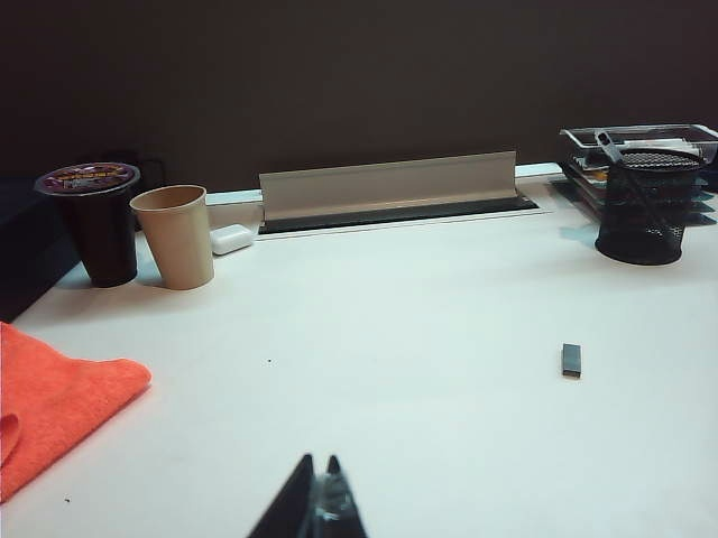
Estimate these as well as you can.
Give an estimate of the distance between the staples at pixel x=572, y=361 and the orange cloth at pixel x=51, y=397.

Straight line: 388 millimetres.

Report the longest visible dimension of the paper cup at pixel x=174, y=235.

My estimate is 110 millimetres.

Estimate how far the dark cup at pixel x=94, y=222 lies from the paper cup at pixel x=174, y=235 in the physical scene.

80 millimetres

